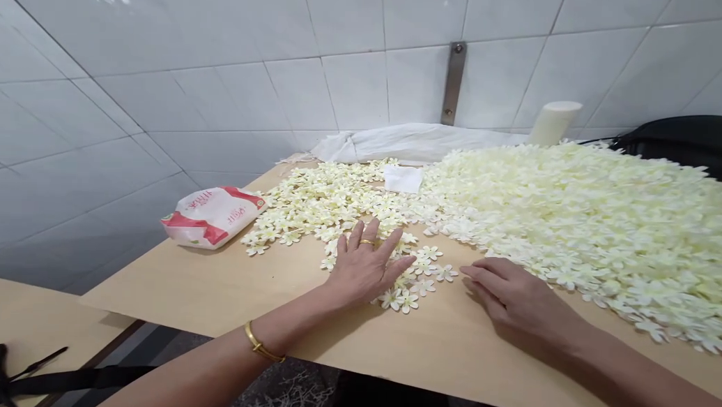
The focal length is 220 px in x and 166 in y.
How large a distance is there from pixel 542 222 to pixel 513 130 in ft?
1.207

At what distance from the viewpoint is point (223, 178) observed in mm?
1035

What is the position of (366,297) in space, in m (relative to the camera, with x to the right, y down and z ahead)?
(0.005, 0.140, 0.235)

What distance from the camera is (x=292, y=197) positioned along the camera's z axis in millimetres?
462

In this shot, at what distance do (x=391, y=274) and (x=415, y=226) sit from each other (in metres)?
0.153

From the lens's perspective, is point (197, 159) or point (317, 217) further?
point (197, 159)

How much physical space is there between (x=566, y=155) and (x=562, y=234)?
21.6cm

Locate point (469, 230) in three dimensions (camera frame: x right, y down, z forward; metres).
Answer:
(0.170, 0.055, 0.324)

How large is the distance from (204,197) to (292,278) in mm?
239

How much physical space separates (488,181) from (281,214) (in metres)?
0.384

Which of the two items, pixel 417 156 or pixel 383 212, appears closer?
pixel 383 212

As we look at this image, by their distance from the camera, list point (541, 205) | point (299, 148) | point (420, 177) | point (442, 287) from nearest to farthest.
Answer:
point (442, 287), point (541, 205), point (420, 177), point (299, 148)

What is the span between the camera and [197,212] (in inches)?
15.21

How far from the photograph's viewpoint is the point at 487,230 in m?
0.320

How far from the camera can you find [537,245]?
27.5cm

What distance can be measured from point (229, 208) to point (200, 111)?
0.595m

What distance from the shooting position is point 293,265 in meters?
0.333

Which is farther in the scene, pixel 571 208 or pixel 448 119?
pixel 448 119

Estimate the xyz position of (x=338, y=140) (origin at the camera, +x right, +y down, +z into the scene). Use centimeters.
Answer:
(-5.6, -21.6, 60.9)

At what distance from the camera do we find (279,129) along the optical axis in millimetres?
737

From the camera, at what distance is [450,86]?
49.7 cm

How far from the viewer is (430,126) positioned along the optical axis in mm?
537

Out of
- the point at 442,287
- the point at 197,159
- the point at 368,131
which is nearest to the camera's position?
the point at 442,287
